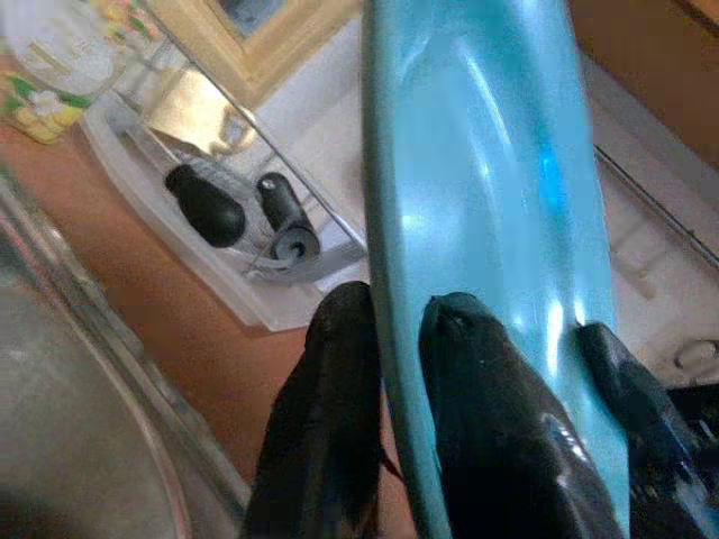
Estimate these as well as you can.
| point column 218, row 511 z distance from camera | 7.6 inches |
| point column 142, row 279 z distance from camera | 11.7 inches |
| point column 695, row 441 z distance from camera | 8.1 inches |
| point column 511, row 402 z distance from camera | 2.4 inches |
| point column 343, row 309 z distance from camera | 3.1 inches |
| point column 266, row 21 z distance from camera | 26.0 inches |
